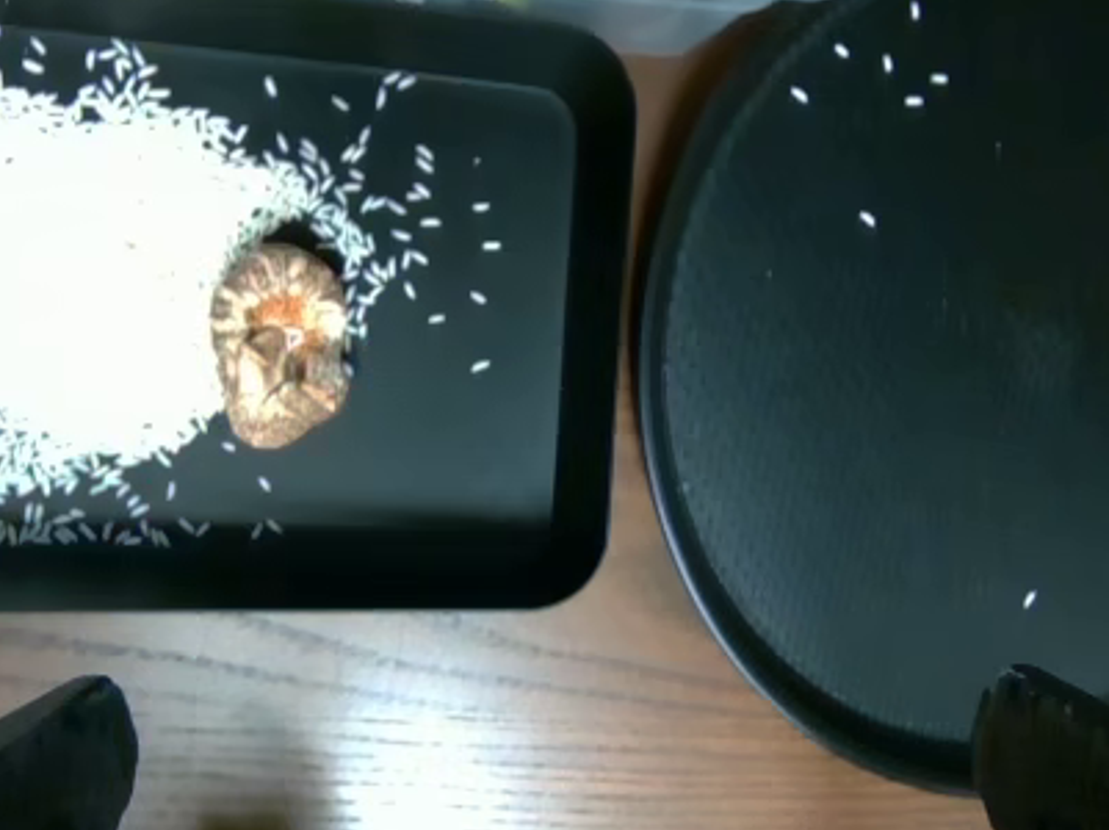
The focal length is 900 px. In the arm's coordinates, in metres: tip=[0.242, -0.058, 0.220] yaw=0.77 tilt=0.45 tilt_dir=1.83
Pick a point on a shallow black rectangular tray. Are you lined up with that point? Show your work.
Shallow black rectangular tray: at (460, 527)
Where the gripper would land: (404, 453)
Gap right in the image ≈ 0.021 m
Gap up in the image ≈ -0.027 m
Image right, in the arm's axes = (cos(yaw), sin(yaw)) = (cos(0.77), sin(0.77)) = (0.718, 0.696)
Image up, in the arm's axes = (-sin(yaw), cos(yaw)) = (-0.696, 0.718)
Move = gap right × image right + gap up × image up = 0.021 × (0.718, 0.696) + (-0.027) × (-0.696, 0.718) = (0.034, -0.005) m
Target = tip + move = (0.242, -0.058) + (0.034, -0.005) = (0.276, -0.063) m
Distance to move = √(0.034² + (-0.005)²) = 0.034 m
Lined up (within 0.02 m)? 0.034 ≥ 0.02, so no
